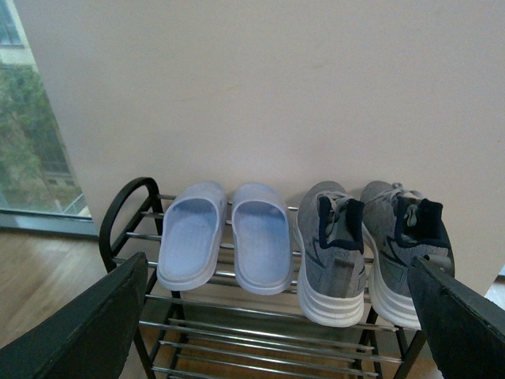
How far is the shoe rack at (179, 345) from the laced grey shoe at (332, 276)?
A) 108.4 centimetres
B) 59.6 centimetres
B
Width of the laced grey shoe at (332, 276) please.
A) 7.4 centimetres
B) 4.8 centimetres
A
